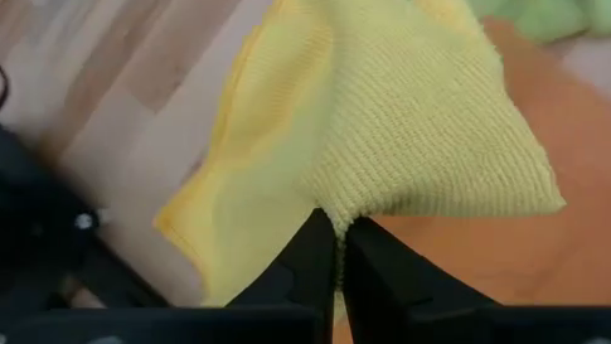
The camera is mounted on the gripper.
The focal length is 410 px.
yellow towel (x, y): <381, 127>
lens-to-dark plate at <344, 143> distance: not found
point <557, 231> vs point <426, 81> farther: point <557, 231>
